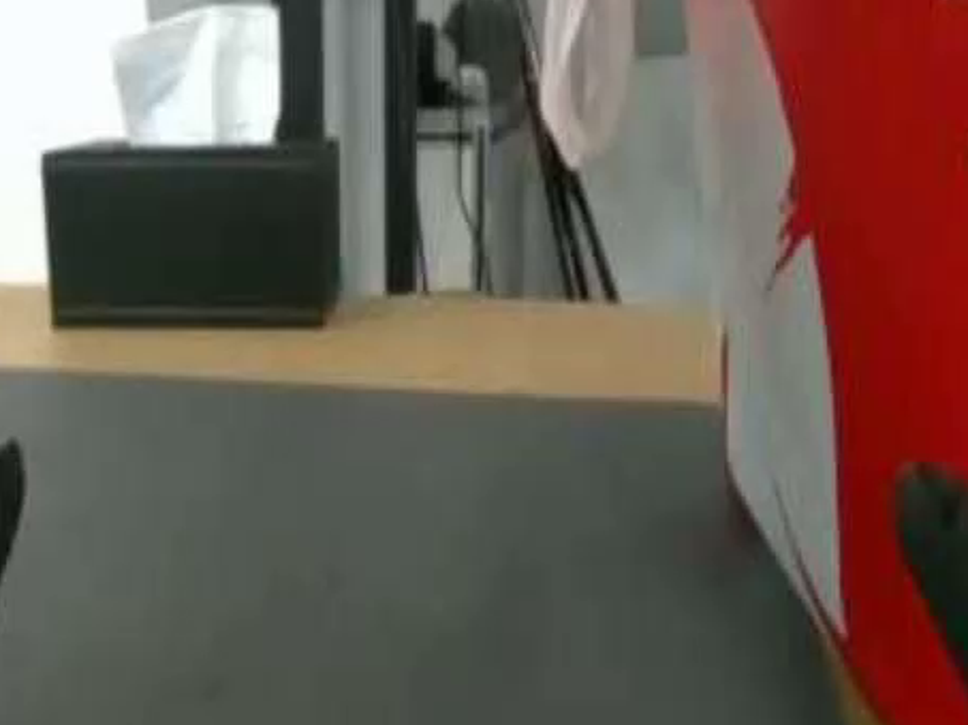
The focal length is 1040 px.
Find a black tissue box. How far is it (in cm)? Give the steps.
Pixel: (163, 236)
Edges: (48, 237), (339, 231)
Apparent span = sqrt((339 - 48)**2 + (237 - 231)**2) = 291 px
True span ~ 21.0 cm
Depth = focal length * true span / apparent span = 1040 * 21.0 / 291 = 75.1 cm
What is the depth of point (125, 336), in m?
0.731
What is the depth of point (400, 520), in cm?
44.2
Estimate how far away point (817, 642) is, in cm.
34.1
